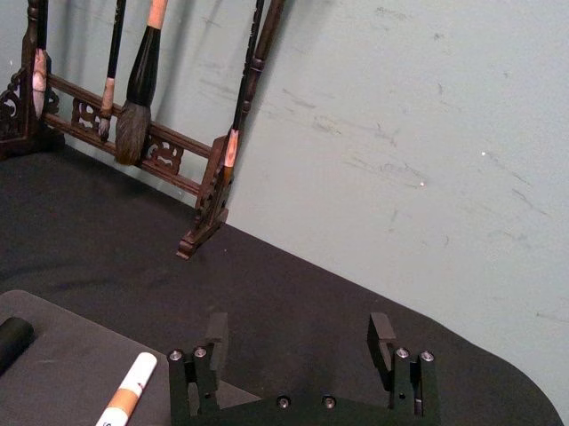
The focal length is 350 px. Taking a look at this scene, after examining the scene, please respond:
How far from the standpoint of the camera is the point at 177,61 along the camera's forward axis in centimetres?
39.9

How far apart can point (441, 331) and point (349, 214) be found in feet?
0.565

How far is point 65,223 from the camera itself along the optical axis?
0.349 meters

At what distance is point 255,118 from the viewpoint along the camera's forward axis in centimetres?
39.5

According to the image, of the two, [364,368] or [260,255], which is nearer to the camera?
[364,368]

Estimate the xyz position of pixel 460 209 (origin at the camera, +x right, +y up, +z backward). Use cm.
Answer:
(18.5, 0.4, -36.0)

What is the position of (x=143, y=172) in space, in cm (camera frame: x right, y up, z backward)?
(-18.6, 5.5, -46.8)

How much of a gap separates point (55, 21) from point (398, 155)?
443mm

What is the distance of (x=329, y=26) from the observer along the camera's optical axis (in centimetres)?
33.9

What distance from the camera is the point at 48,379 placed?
0.718ft

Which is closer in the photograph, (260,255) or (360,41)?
(360,41)

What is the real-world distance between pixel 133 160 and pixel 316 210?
210 mm

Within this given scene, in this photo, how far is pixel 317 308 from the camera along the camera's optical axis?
0.367 metres

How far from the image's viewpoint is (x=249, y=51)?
1.012 ft

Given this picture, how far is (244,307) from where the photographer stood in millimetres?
333

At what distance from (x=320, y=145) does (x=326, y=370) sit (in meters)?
0.226

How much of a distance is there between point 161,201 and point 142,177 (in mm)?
54

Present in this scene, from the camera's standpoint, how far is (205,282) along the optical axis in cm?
34.5

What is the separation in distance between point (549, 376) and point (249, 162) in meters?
0.421

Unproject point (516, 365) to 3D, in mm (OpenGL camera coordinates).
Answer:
(268, -175, -398)

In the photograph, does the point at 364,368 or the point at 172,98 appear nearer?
the point at 364,368
